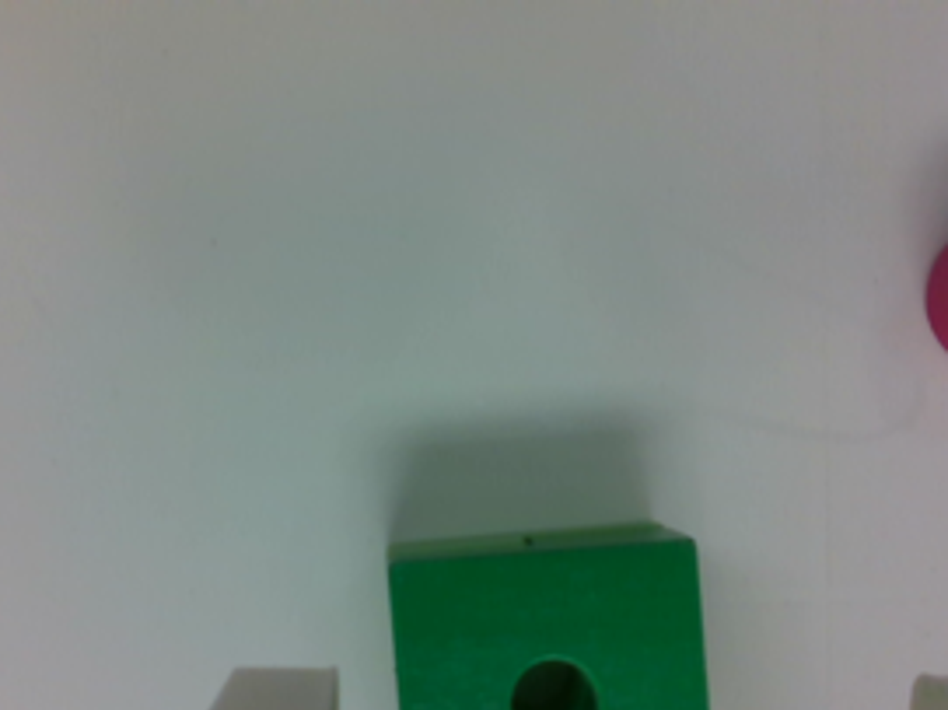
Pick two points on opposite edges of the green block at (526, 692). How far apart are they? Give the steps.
Real size ~ 5.9 cm
Edges: (399, 703), (703, 679)
Size in the image = sqrt((703 - 399)**2 + (703 - 679)**2) = 305 px
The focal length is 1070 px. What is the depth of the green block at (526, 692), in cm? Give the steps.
Depth = focal length * real size / size in the image = 1070 * 5.9 / 305 = 20.7 cm
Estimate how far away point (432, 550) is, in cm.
21.9
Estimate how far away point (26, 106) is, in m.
0.23
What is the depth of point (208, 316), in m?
0.23
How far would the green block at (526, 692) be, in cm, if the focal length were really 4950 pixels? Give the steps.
Depth = focal length * real size / size in the image = 4950 * 5.9 / 305 = 95.8 cm
